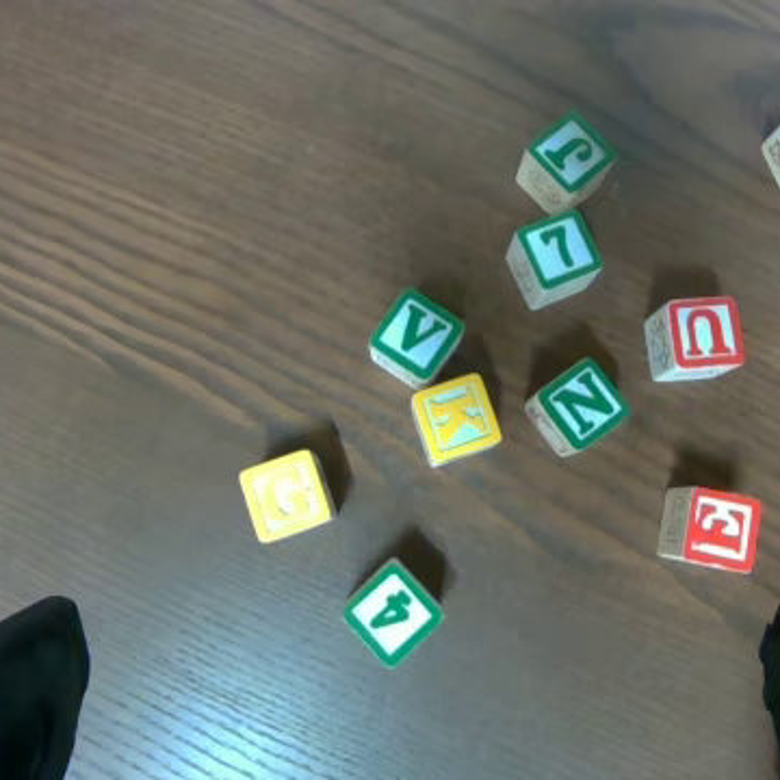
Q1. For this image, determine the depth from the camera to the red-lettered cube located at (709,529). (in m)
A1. 0.283 m

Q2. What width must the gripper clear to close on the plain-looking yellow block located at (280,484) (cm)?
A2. 3.2 cm

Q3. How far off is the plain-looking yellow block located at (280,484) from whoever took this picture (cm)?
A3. 28.2 cm

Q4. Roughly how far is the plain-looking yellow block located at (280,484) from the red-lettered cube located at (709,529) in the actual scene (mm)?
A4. 173 mm

